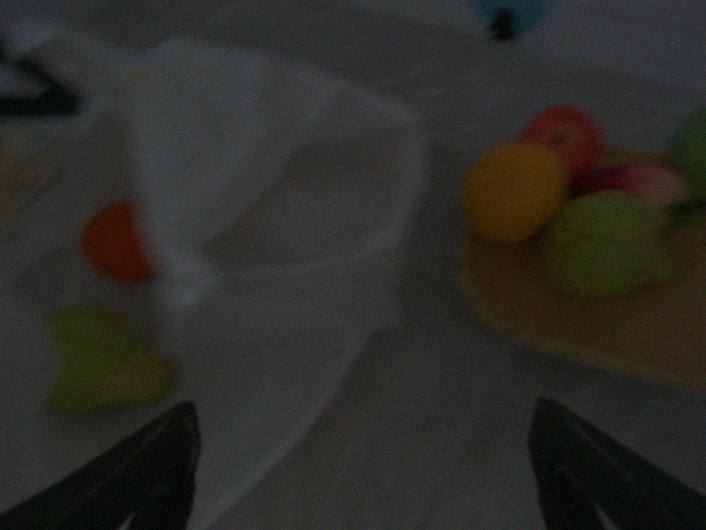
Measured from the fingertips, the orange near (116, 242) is 0.29 m away.
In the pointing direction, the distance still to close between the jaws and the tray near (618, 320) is 0.17 m.
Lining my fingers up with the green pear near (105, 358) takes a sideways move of 0.16 m to the left.
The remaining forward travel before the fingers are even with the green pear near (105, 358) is 0.15 m.
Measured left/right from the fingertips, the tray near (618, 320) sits 0.17 m to the right.
